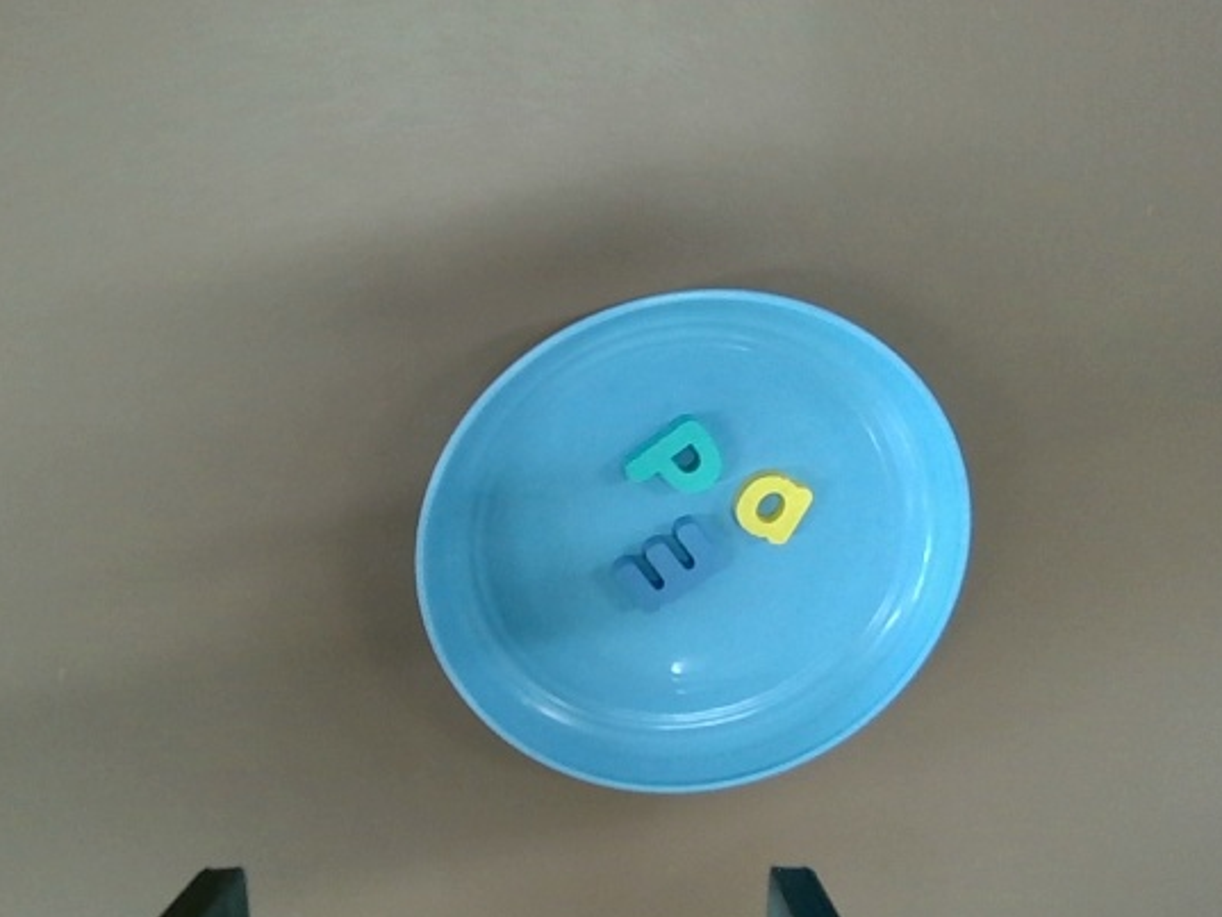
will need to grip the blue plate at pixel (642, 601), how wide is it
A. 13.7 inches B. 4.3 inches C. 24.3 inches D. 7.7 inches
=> D
